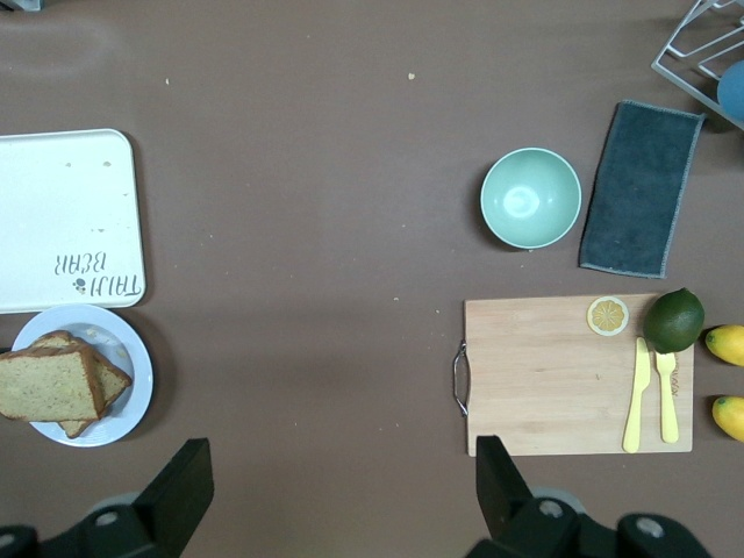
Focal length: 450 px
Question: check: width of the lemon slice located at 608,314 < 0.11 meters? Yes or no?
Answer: Yes

